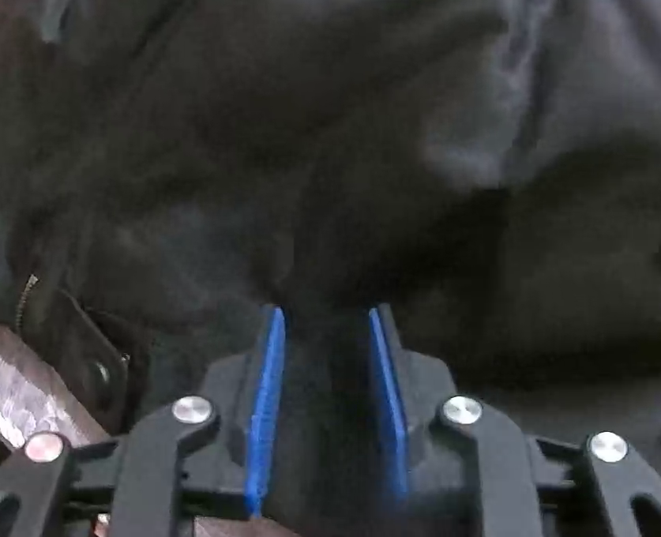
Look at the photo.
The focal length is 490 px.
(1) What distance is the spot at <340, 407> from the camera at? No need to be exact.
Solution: 13 cm
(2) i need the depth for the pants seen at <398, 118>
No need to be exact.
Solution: 13 cm
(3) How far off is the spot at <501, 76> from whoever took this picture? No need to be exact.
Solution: 11 cm
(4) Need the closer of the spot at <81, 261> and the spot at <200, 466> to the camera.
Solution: the spot at <200, 466>
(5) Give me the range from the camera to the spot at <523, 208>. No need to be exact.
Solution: 12 cm
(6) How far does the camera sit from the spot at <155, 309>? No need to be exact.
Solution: 16 cm
